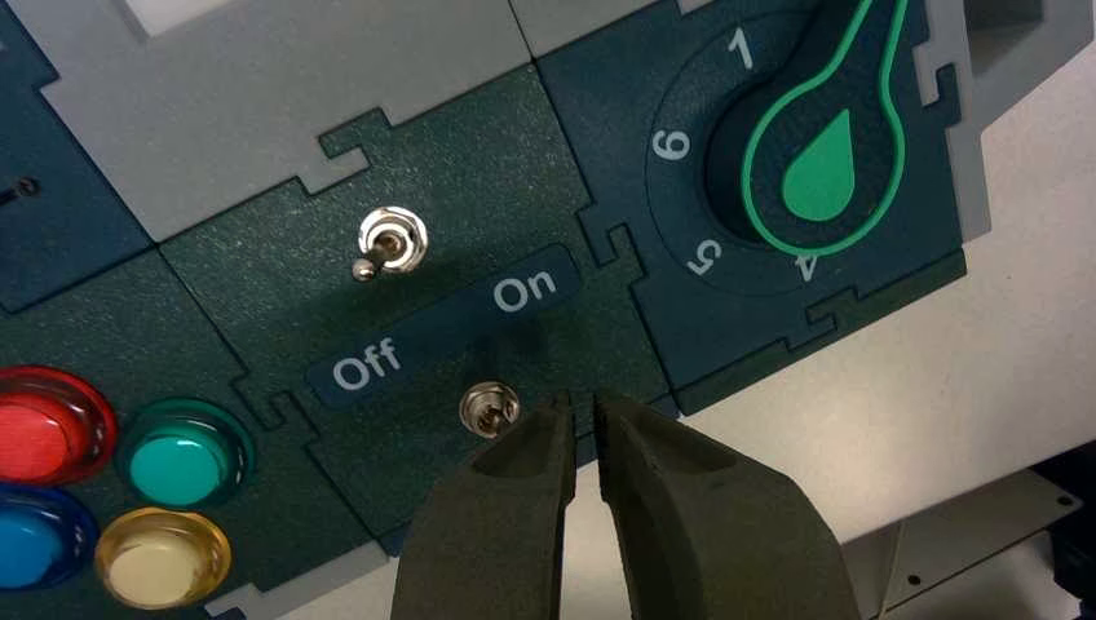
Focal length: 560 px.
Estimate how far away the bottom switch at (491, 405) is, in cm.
15.2
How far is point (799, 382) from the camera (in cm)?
28.0
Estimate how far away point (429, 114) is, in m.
0.13
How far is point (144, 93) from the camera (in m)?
0.12
